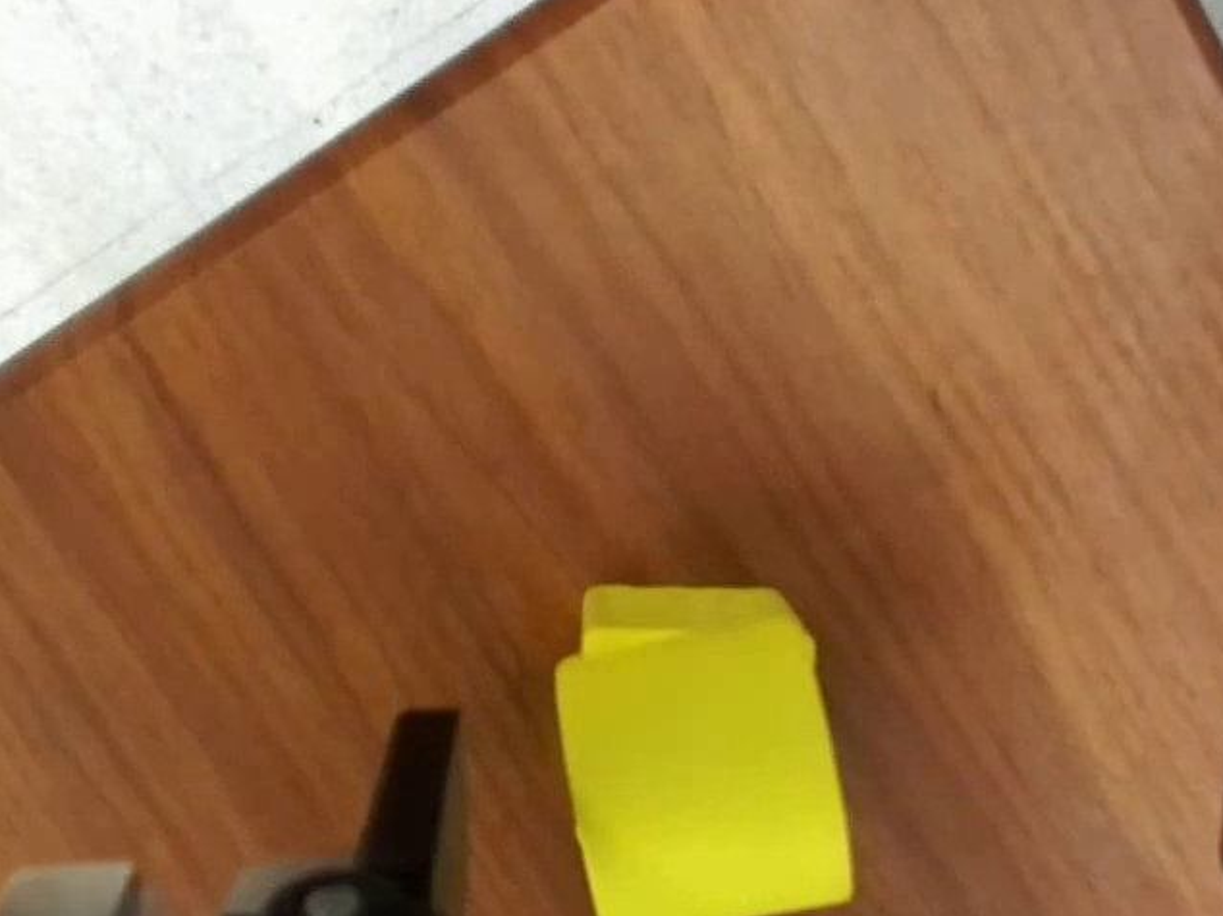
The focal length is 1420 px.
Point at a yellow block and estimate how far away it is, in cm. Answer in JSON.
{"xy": [687, 689], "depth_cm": 15.9}
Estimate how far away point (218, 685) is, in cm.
20.5
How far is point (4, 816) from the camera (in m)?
0.209
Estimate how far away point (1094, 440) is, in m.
0.198
